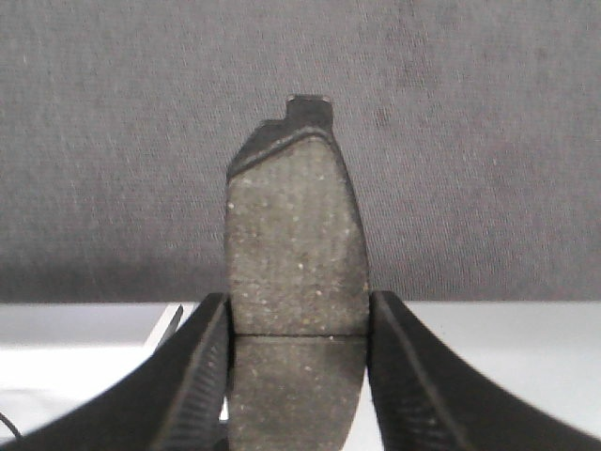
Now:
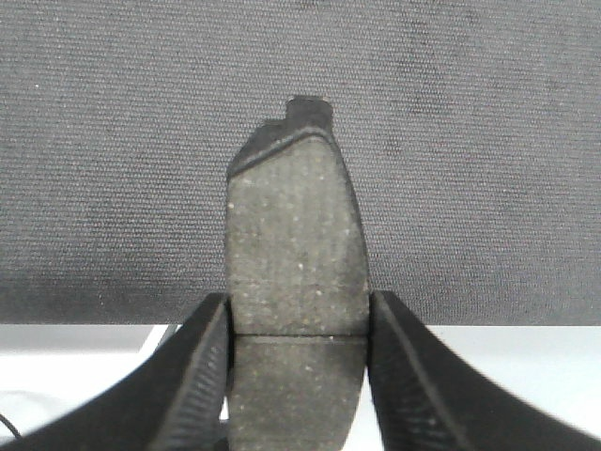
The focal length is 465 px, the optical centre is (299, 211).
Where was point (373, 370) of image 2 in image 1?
on the gripper
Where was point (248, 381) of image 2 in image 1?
moved
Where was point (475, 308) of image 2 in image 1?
[468, 281]
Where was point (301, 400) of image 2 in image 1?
moved
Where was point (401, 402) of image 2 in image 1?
on the gripper
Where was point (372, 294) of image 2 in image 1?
on the gripper
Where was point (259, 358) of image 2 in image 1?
moved
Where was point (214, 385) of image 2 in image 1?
on the gripper
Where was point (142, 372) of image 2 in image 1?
on the gripper
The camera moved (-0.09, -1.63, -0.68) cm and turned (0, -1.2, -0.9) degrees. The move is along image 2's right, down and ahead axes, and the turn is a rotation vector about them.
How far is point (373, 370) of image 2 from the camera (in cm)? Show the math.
Match in image 1: it moves with the camera, so can't triangulate
Estimated depth ≈ 11.1 cm
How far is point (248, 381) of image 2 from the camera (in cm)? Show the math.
Match in image 1: it moved, so can't triangulate
Estimated depth ≈ 11.4 cm
